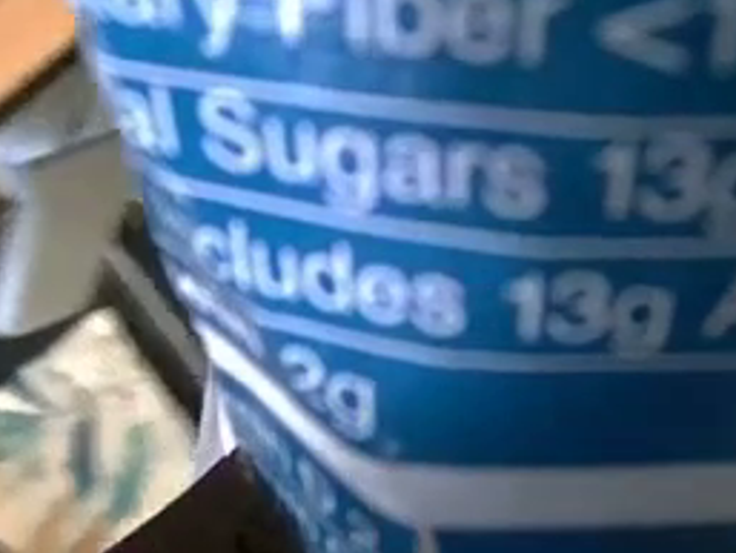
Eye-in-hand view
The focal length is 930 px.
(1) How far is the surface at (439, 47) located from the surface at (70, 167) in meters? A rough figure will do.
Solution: 0.73 m
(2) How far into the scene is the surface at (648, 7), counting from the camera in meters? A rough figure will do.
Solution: 0.05 m
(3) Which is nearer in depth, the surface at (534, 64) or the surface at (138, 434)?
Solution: the surface at (534, 64)
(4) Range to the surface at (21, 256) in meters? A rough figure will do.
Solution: 0.75 m
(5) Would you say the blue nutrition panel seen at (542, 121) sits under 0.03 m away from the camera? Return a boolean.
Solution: false
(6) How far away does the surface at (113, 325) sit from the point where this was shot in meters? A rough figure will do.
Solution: 2.23 m
